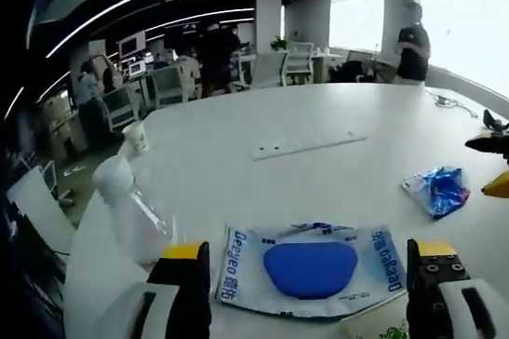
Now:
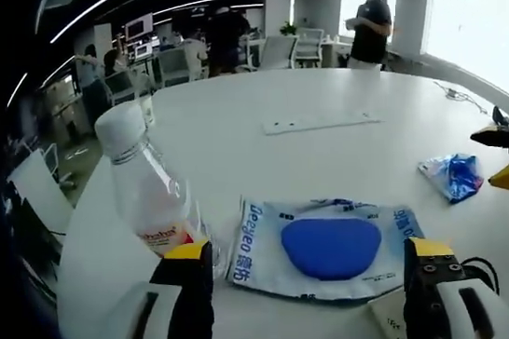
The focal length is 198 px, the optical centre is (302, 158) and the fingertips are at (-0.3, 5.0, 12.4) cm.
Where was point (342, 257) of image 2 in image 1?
[320, 278]
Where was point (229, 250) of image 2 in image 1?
[217, 272]
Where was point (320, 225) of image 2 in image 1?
[300, 249]
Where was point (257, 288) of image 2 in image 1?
[242, 306]
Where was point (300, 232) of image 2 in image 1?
[281, 255]
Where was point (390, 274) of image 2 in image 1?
[364, 293]
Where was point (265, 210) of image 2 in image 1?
[248, 235]
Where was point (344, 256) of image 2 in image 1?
[321, 277]
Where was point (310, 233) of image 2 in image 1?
[291, 256]
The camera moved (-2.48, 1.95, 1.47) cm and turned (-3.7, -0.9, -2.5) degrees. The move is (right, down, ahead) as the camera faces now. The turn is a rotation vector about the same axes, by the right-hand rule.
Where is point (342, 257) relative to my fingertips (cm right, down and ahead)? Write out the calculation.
Match in image 1: (320, 278)
Lens distortion: too large to triangulate
Estimated depth ≈ 18.0 cm
Right of the camera ≈ 4.1 cm
Down from the camera ≈ 10.0 cm
From the fingertips = (right, down, depth) - fingertips = (4.1, 10.0, 18.0) - (-0.3, 5.0, 12.4) = (4.4, 5.0, 5.6) cm
Would closing now pinch that exact spot? no
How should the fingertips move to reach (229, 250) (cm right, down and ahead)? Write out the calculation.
Match in image 1: (217, 272)
Lens distortion: too large to triangulate
Estimated depth ≈ 17.7 cm
Right of the camera ≈ -7.4 cm
Down from the camera ≈ 9.5 cm
From the fingertips = (right, down, depth) - fingertips = (-7.4, 9.5, 17.7) - (-0.3, 5.0, 12.4) = (-7.1, 4.5, 5.3) cm
Would closing now pinch that exact spot? no
